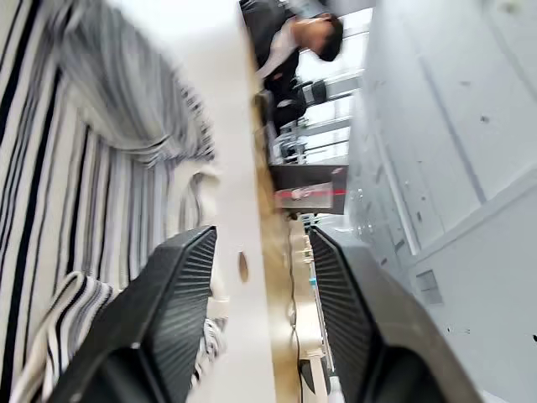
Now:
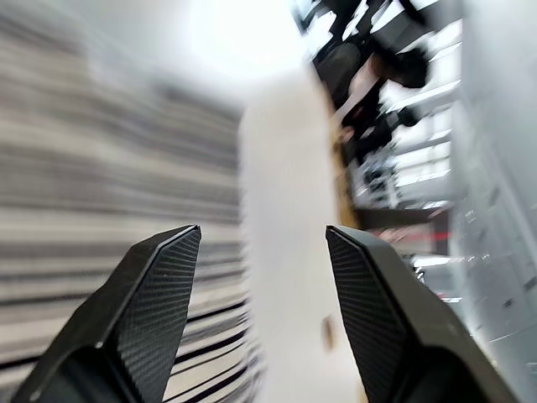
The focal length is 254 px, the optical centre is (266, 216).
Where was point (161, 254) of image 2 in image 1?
on the gripper
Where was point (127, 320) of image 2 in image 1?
on the gripper
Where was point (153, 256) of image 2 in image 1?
on the gripper
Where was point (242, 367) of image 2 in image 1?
hidden
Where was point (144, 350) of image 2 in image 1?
on the gripper
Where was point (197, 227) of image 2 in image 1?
on the gripper
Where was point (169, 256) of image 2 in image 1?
on the gripper
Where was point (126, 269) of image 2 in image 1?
on the gripper
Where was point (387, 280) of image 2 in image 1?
on the gripper
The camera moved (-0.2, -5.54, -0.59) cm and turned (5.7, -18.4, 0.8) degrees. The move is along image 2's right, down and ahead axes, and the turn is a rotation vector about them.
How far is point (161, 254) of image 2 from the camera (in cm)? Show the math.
Same point in image 1: it moves with the camera, so can't triangulate
Depth ≈ 7.0 cm
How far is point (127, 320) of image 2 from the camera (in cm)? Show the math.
Same point in image 1: it moves with the camera, so can't triangulate
Depth ≈ 5.6 cm
